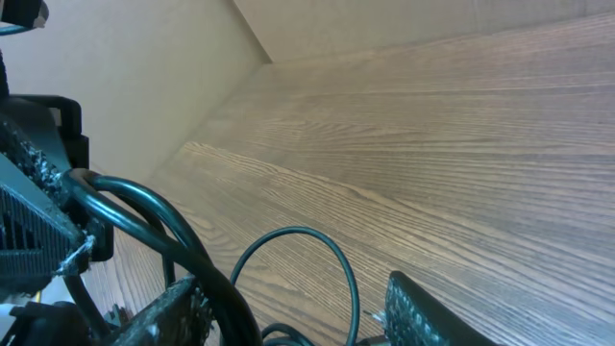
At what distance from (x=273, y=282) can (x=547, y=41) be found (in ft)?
1.710

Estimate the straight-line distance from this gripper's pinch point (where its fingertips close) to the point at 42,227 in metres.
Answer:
0.086

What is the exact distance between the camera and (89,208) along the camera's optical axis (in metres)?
0.094

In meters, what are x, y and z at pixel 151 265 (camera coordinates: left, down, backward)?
(0.294, 0.180, -0.593)

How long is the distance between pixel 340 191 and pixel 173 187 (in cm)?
50.8

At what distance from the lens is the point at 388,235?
14.65 inches

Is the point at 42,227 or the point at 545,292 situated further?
the point at 545,292

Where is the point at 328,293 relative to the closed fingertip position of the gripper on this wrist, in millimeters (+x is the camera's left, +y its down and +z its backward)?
(-27, 107, -268)

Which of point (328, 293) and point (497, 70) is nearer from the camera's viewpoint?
point (328, 293)

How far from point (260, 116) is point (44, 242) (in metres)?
0.722

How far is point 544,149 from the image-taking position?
13.47 inches

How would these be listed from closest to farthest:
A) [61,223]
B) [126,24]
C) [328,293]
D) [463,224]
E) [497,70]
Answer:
[61,223]
[463,224]
[328,293]
[497,70]
[126,24]

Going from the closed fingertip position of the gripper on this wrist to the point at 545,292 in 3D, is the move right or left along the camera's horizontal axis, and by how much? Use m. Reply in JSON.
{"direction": "right", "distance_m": 0.201}

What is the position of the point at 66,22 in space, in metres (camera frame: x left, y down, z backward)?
(0.583, -0.365, -0.756)

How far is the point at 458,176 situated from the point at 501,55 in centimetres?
24.8

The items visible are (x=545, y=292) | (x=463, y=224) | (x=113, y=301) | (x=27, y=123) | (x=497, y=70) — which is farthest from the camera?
(x=113, y=301)

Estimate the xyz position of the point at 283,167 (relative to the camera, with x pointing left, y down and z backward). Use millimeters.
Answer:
(39, -7, -588)

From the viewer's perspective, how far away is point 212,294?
85 millimetres

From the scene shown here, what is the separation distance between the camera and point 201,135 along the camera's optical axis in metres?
0.943

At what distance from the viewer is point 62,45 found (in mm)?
759

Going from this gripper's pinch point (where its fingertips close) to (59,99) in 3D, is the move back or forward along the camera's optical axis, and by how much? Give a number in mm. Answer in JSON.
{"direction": "forward", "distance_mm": 71}

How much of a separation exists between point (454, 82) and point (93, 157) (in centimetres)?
88.8

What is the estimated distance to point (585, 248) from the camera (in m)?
0.264

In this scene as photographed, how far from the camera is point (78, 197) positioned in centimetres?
9.8

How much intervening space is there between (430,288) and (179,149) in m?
0.847

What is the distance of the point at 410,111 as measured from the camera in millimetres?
508

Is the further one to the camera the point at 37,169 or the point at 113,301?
the point at 113,301
